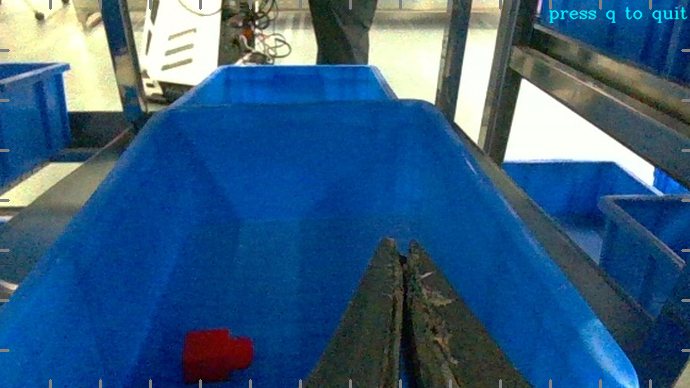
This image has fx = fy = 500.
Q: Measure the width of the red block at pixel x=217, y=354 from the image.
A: 0.058 m
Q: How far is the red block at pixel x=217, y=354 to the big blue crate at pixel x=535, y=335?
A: 0.253 m
